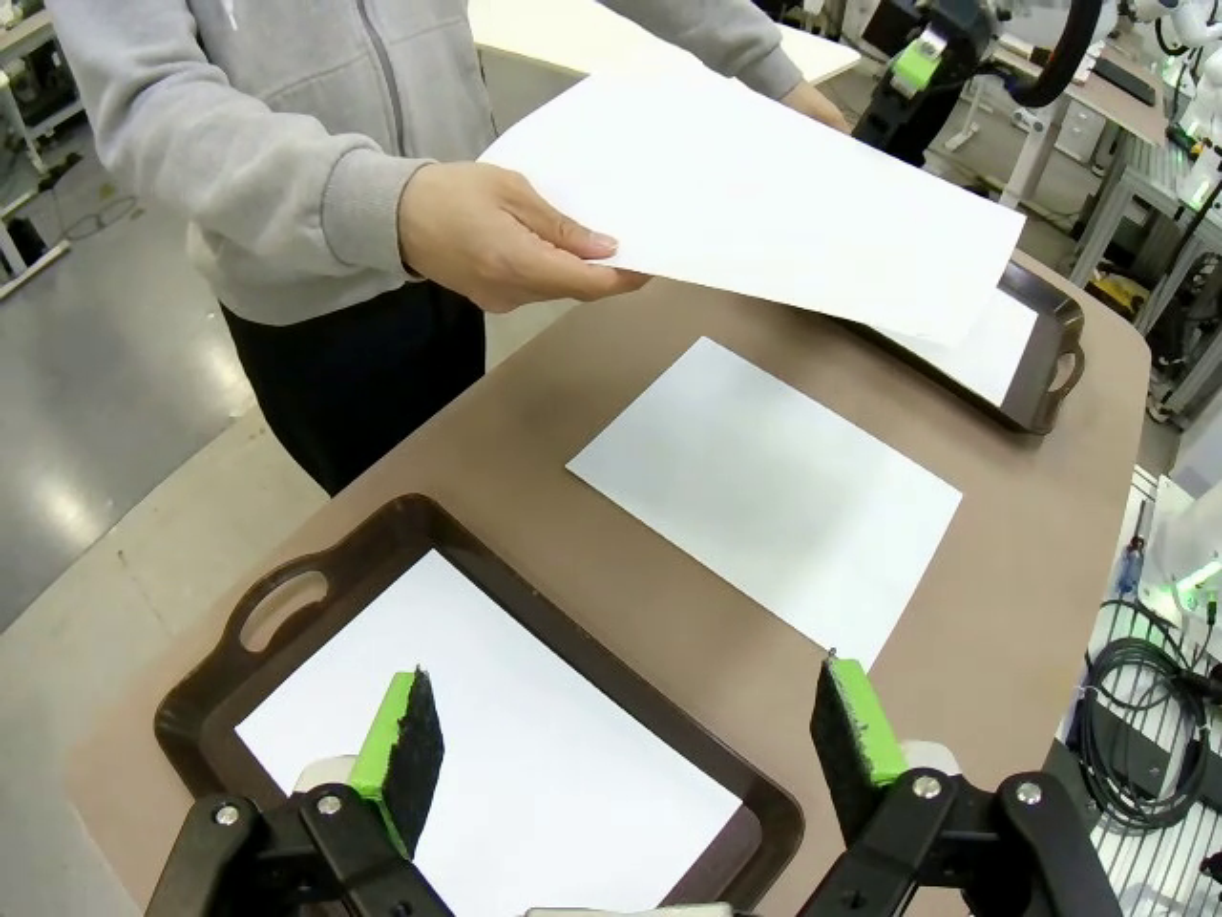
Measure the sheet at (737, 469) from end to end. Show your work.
Real span: about 29.6 cm
Edges: (634, 402), (916, 585)
Span in pixels = sqrt((916 - 634)^2 + (585 - 402)^2) = 336 px
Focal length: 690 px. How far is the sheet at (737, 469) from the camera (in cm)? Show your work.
Distance = focal length * real span / span in pixels = 690 * 29.6 / 336 = 60.8 cm
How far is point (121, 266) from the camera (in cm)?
212.1
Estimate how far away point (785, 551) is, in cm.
54.4
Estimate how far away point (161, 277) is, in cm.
207.0
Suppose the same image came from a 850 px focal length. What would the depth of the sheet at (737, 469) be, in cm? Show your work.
Distance = focal length * real span / span in pixels = 850 * 29.6 / 336 = 74.9 cm
